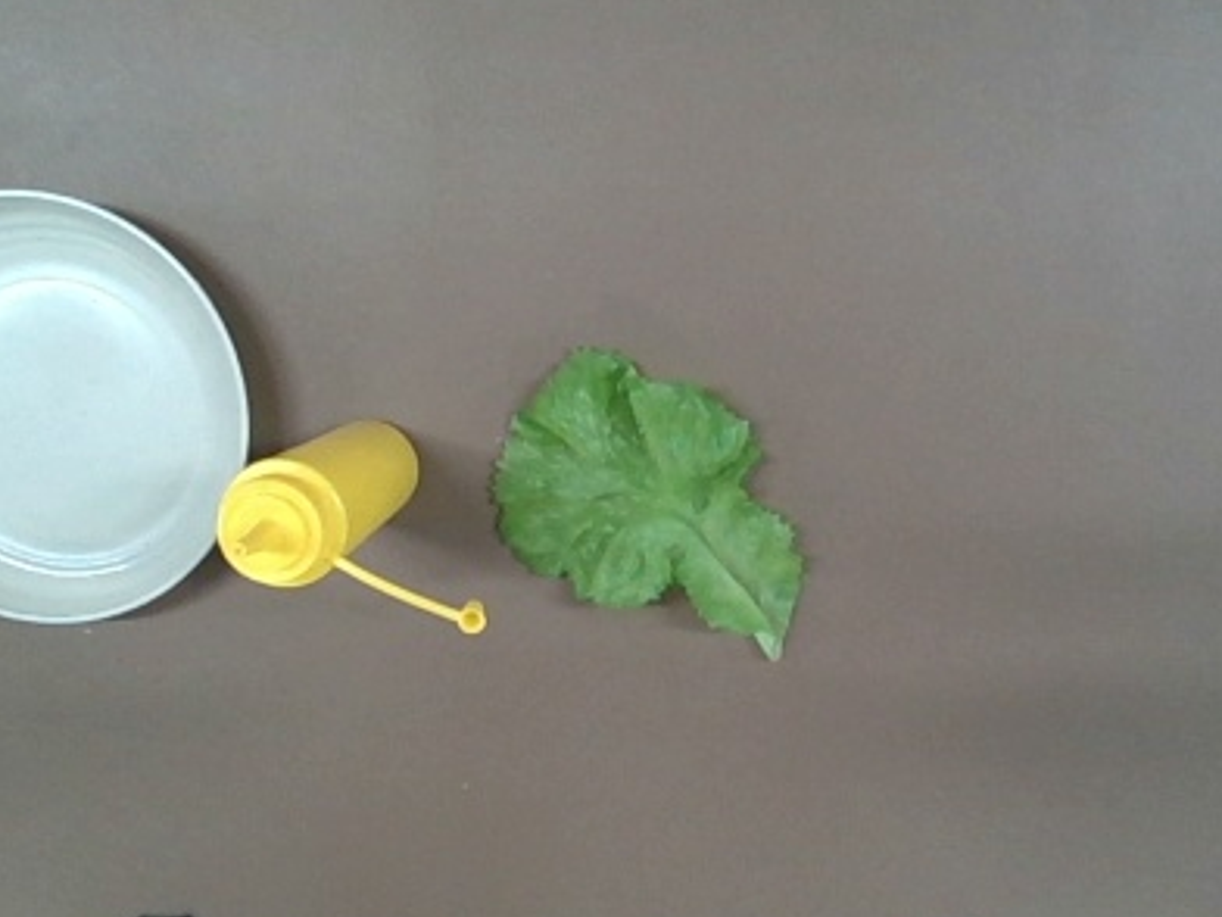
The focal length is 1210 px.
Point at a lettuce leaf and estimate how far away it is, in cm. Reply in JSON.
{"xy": [625, 469], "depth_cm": 56.2}
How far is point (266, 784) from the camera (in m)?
0.61
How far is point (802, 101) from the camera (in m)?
0.54
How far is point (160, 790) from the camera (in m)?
0.61
